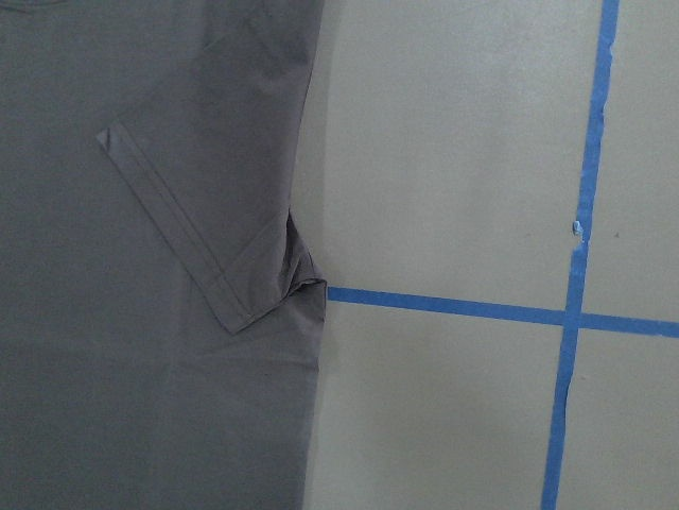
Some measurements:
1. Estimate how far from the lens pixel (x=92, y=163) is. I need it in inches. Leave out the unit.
14.1
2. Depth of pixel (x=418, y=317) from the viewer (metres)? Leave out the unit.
0.333
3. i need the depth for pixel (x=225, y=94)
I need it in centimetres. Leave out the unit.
34.4
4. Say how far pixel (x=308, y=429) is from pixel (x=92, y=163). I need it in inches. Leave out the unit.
9.8
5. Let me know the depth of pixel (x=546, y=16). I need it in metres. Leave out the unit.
0.315
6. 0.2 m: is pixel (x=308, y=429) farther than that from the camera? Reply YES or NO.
YES
